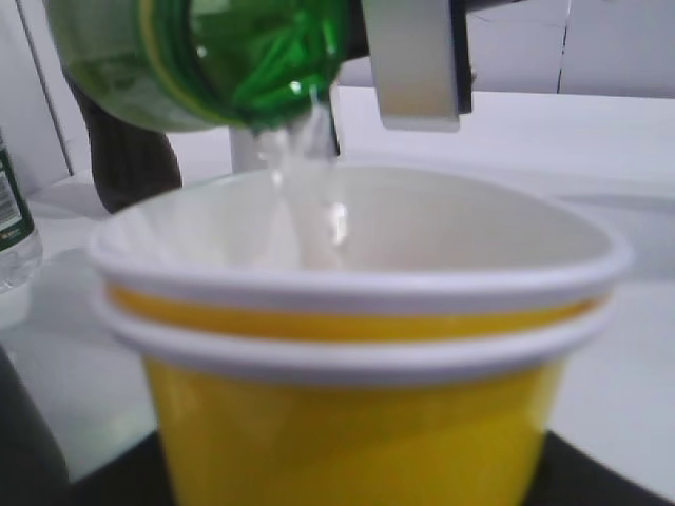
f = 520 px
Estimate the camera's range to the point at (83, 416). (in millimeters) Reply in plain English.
The estimated depth of the point at (83, 416) from the camera is 210 mm.
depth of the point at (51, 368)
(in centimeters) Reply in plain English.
Relative to the camera, the point at (51, 368) sits at a depth of 23.5 cm.
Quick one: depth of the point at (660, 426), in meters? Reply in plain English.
Relative to the camera, the point at (660, 426) sits at a depth of 0.188 m.
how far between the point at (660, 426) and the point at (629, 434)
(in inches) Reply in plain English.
Measured in 3D, the distance from the point at (660, 426) to the point at (629, 434) is 0.5 in.
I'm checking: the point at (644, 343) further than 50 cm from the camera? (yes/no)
no
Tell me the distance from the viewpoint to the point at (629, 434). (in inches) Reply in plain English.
Looking through the camera, the point at (629, 434) is about 7.3 in away.
